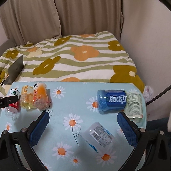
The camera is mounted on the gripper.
(1) Distance from camera to the pale green-print cup @ (x=134, y=105): does it exceed 40 centimeters?
(A) Yes (B) No
Solution: (B) No
(2) The grey laptop @ (x=16, y=69) to the blue cup @ (x=111, y=101), how far?
(A) 96 centimeters (B) 62 centimeters
Solution: (A) 96 centimeters
(3) Estimate the distance between the camera and the blue cup @ (x=111, y=101).
(A) 10 centimeters (B) 21 centimeters (C) 43 centimeters
Solution: (B) 21 centimeters
(4) Give me the depth of the grey laptop @ (x=16, y=69).
(A) 101 centimeters (B) 63 centimeters
Solution: (B) 63 centimeters
(5) Which one is closer to the lens, pixel (x=119, y=138) or pixel (x=107, y=148), in this image?
(A) pixel (x=119, y=138) (B) pixel (x=107, y=148)
Solution: (B) pixel (x=107, y=148)
(6) Say which is nearer to the lens: pixel (x=78, y=137) or pixel (x=57, y=57).
(A) pixel (x=57, y=57) (B) pixel (x=78, y=137)
Solution: (B) pixel (x=78, y=137)
(7) Which has the lower depth value, pixel (x=95, y=127) or pixel (x=51, y=78)?
(A) pixel (x=95, y=127) (B) pixel (x=51, y=78)
Solution: (A) pixel (x=95, y=127)
(8) If you stretched a string from the pale green-print cup @ (x=134, y=105) straight to pixel (x=95, y=127), how long would it be?
(A) 23 centimeters (B) 13 centimeters
Solution: (B) 13 centimeters
